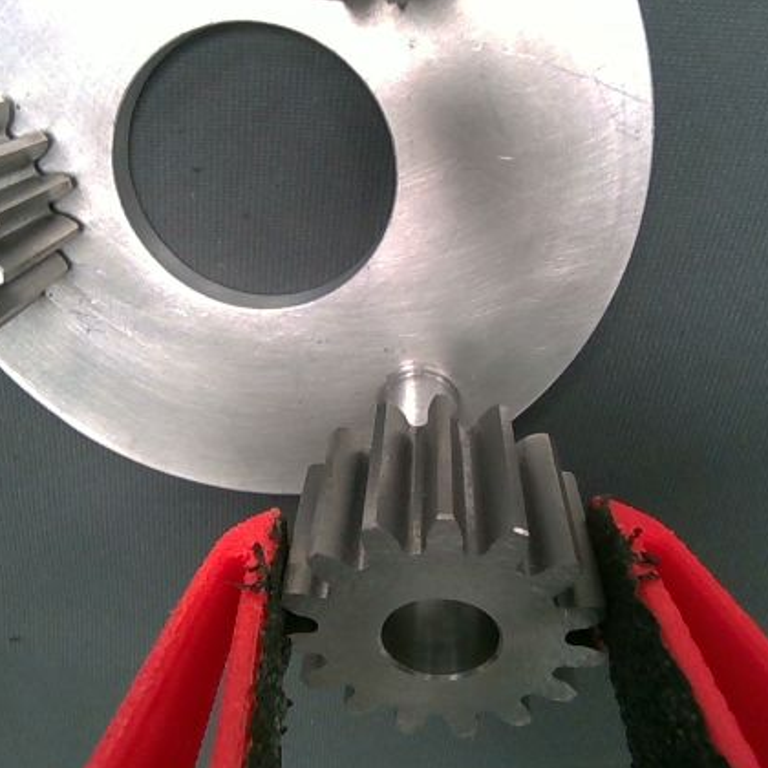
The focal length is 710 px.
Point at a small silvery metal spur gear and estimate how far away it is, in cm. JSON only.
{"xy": [437, 587], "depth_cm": 8.3}
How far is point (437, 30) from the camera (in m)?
0.106
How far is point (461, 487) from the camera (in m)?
0.086
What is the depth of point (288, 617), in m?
0.088
